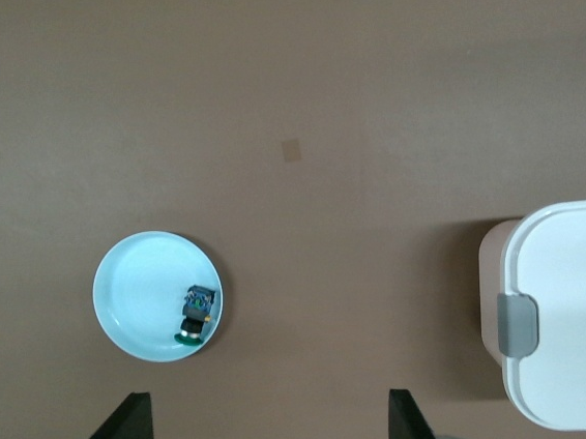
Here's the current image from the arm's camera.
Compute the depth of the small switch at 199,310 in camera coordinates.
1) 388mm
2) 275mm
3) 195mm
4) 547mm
4
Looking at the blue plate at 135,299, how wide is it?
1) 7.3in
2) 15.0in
1
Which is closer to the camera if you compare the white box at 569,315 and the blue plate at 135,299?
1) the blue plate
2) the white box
2
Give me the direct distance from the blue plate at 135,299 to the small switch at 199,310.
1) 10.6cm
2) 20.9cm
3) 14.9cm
1
